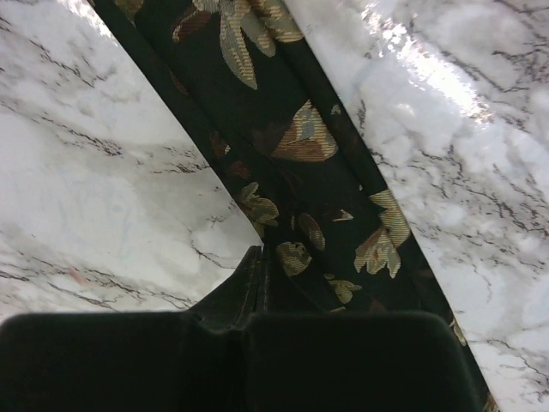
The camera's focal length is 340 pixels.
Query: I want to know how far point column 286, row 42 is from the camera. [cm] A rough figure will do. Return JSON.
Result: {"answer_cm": 11}
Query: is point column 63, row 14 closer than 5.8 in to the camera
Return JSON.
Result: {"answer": true}
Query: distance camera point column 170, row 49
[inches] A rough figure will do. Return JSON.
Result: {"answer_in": 4}
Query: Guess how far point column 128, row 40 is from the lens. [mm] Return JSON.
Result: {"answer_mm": 112}
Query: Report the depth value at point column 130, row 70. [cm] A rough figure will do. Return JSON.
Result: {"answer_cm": 12}
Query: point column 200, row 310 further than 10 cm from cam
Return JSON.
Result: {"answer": false}
